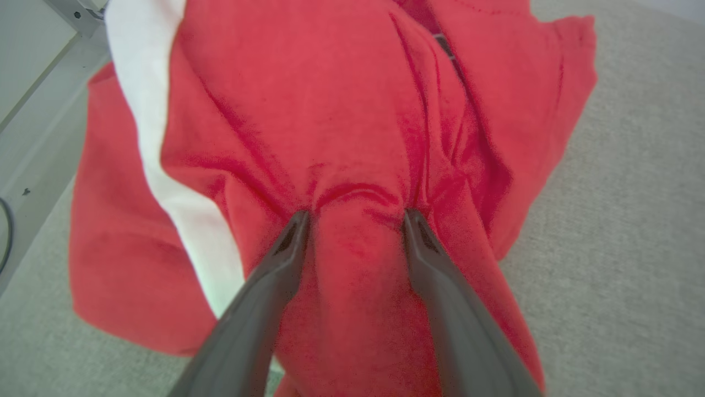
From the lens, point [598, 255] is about 9.4 cm away.
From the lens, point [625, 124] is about 10.8 cm away.
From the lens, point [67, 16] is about 46.6 cm away.
